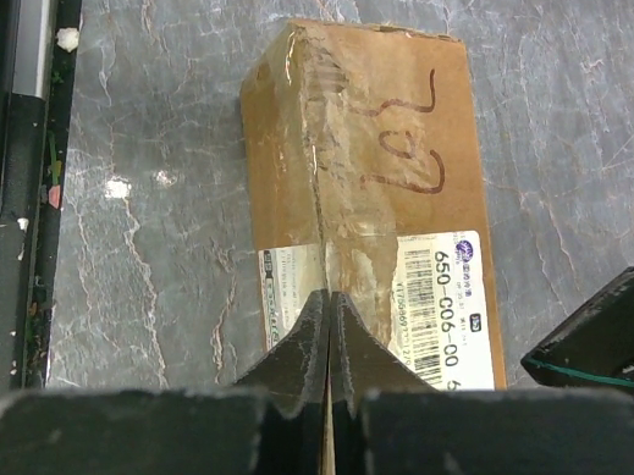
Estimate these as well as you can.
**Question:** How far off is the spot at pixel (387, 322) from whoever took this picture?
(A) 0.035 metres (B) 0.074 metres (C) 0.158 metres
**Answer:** C

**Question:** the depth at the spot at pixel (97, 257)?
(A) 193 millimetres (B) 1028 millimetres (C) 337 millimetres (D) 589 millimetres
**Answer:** A

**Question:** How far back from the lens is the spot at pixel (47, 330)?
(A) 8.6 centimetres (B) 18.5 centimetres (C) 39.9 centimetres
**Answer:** B

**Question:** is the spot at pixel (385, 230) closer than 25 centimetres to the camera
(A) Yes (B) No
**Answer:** A

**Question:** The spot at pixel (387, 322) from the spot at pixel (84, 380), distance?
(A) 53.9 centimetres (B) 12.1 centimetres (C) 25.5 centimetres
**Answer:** B

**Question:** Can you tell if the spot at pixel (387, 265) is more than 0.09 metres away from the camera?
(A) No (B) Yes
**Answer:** B

